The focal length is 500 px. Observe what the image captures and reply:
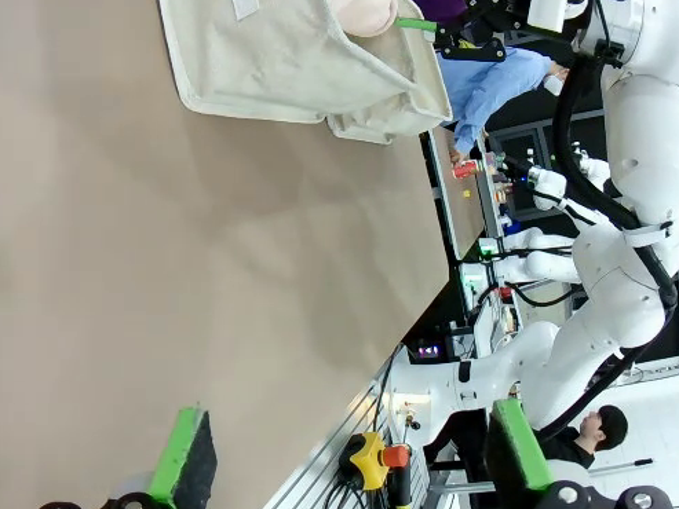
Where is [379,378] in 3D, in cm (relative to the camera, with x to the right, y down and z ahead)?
(8.5, 26.4, 103.7)

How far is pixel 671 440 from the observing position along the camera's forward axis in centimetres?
281.8

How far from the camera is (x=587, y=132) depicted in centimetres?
386.1

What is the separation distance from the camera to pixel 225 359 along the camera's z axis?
14.34 inches

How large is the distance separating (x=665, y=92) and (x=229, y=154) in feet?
1.342

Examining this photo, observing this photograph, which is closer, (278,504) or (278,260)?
(278,260)

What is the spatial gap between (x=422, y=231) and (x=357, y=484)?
1.682ft

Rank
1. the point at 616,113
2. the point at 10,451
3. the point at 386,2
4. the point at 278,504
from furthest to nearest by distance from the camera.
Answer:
the point at 278,504
the point at 386,2
the point at 616,113
the point at 10,451

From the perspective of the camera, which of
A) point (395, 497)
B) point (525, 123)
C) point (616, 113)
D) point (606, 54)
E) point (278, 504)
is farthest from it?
point (525, 123)

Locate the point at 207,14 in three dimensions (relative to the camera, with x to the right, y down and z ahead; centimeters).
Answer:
(-10.1, -18.6, 34.6)

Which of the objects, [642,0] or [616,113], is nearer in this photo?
[642,0]

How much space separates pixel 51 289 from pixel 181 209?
13.1cm

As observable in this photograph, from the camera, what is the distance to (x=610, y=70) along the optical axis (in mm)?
421

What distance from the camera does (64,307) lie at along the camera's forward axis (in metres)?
0.242

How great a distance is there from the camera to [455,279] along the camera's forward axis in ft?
6.994

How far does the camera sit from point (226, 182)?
16.17 inches

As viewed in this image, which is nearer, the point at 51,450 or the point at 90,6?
the point at 51,450

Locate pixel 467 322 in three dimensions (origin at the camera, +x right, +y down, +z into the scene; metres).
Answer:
(0.581, 0.306, 2.202)

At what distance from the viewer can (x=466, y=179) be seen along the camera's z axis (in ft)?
9.293

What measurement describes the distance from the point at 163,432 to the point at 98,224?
0.446 feet

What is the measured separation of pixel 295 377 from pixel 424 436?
69.8 centimetres

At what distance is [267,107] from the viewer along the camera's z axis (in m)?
0.460

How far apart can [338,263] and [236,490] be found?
31.2cm
